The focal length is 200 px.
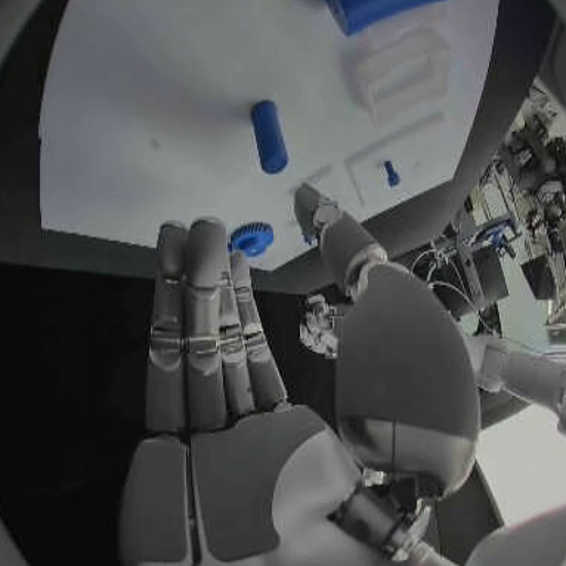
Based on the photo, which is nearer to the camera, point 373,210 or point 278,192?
point 278,192

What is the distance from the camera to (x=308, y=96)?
116mm

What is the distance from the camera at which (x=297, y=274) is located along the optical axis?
53.5 cm

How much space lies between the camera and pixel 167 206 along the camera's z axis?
0.550 ft

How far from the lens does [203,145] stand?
128 mm

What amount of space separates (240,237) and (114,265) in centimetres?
18.7

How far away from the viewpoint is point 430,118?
0.446 ft

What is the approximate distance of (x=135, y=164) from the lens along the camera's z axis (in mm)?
114

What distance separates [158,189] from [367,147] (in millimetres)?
196

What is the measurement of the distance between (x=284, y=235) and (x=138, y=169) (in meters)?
0.214

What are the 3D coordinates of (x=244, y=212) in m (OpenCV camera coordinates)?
(-0.044, -0.065, 0.220)

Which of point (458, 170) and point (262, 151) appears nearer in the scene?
point (262, 151)

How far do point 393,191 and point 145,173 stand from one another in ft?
0.974

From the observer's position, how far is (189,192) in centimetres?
16.5

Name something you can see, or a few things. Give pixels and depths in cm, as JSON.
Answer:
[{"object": "pin", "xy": [269, 135], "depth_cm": 10.0}]

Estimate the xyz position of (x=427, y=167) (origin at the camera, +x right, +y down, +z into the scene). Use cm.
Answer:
(19.2, -12.7, 20.7)

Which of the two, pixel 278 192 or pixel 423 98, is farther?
pixel 278 192

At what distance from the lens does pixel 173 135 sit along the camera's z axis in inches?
4.36
